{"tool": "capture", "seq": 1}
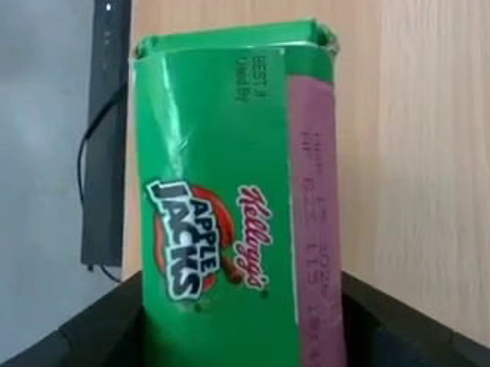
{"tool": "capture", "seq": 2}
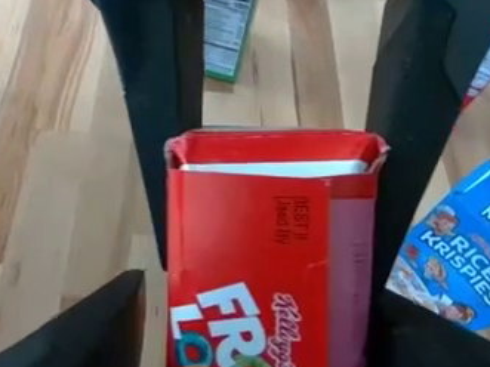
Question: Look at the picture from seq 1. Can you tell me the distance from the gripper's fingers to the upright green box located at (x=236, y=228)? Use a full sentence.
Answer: Measured at the fingertips, my distance to the upright green box located at (x=236, y=228) is 36 millimeters.

